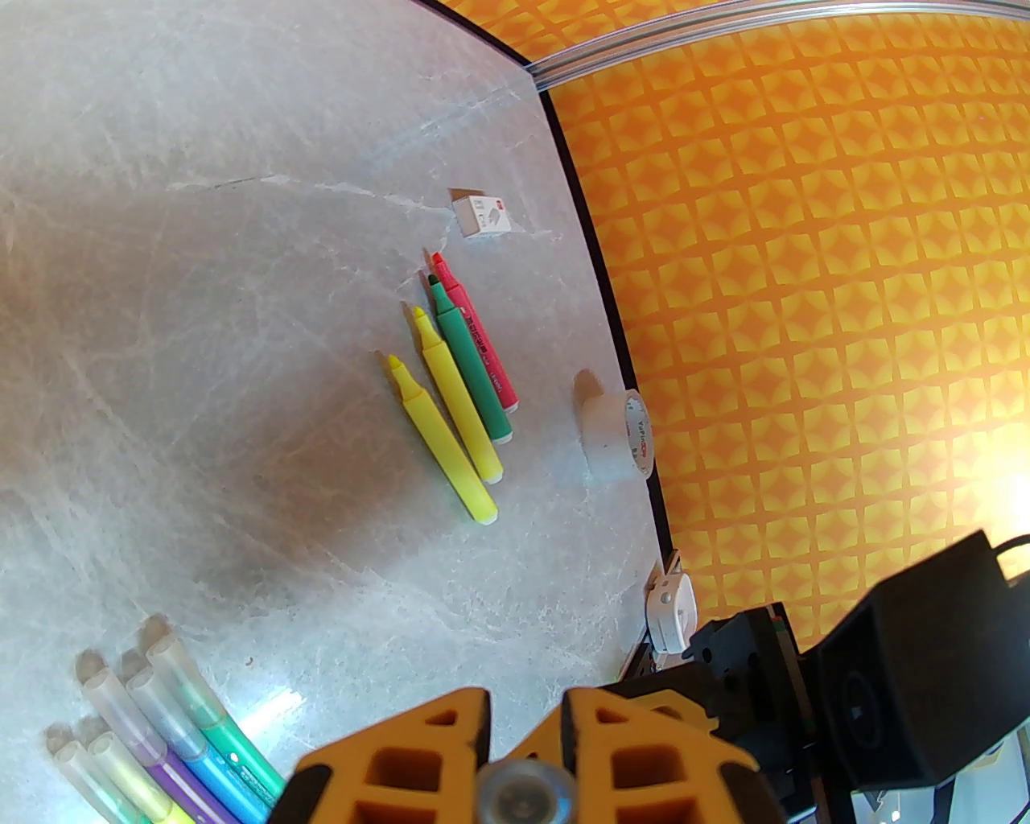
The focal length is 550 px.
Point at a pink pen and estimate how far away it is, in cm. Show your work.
Pixel: (505, 393)
Opposite edges: (436, 253), (514, 410)
Size in pixels = sqrt((514 - 436)^2 + (410 - 253)^2) = 175 px
Real size: about 12.1 cm
Distance from the camera = focal length * real size / size in pixels = 550 * 12.1 / 175 = 38.0 cm
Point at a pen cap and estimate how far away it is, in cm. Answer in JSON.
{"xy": [105, 690], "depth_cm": 12.5}
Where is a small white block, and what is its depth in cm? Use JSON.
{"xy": [480, 216], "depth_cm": 38.1}
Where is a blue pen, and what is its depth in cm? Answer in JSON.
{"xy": [162, 710], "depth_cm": 13.9}
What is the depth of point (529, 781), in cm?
6.2
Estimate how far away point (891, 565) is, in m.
0.628
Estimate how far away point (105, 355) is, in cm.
15.3
